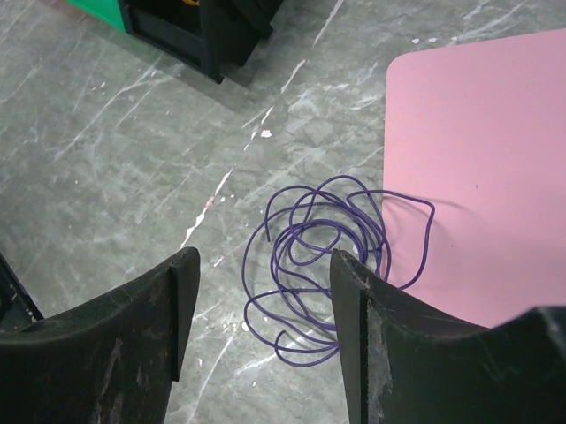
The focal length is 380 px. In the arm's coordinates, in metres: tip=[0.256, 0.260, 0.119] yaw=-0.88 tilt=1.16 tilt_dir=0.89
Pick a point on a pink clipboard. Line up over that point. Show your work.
Pink clipboard: pixel (517, 109)
Going straight down, the gripper lands at: (341, 278)
Gap right in the image ≈ 0.110 m
Gap up in the image ≈ 0.094 m
Image right, in the arm's axes = (cos(yaw), sin(yaw)) = (cos(-0.88), sin(-0.88)) = (0.637, -0.771)
Image up, in the arm's axes = (-sin(yaw), cos(yaw)) = (0.771, 0.637)
Move = gap right × image right + gap up × image up = 0.110 × (0.637, -0.771) + 0.094 × (0.771, 0.637) = (0.143, -0.025) m
New position = tip + move = (0.256, 0.260) + (0.143, -0.025) = (0.399, 0.235) m
Distance to move = √(0.143² + (-0.025)²) = 0.145 m
Already lined up (within 0.02 m)? 0.145 ≥ 0.02, so no
